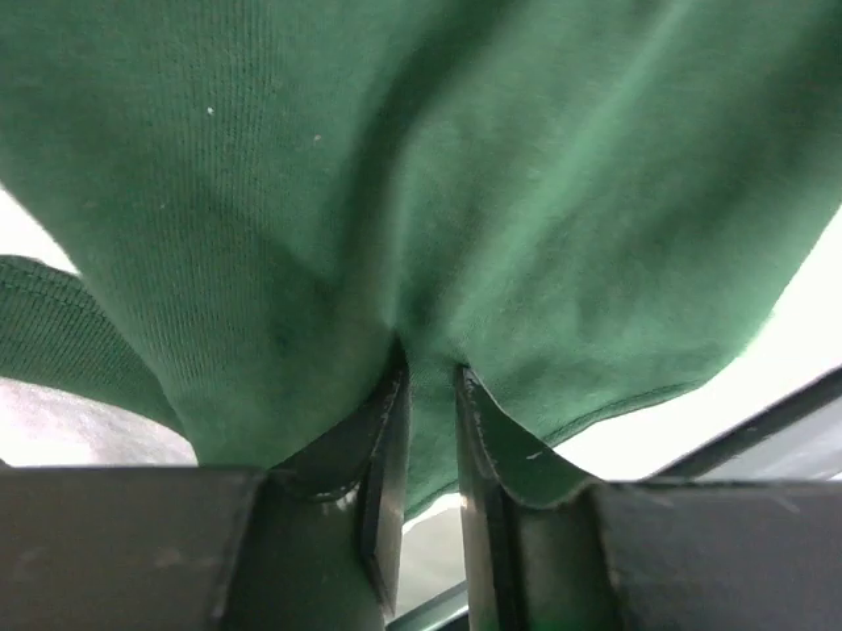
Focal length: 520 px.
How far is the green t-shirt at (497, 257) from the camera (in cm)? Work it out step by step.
Real size ≈ 18.7 cm
Endpoints: (70, 257), (804, 257)
Size in the image = 804 - 70 = 734 px
Distance from the camera = focal length · real size / size in the image = 520 · 18.7 / 734 = 13.2 cm
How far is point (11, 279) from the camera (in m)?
0.101
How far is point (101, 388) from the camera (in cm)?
12.3
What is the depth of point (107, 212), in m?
0.097
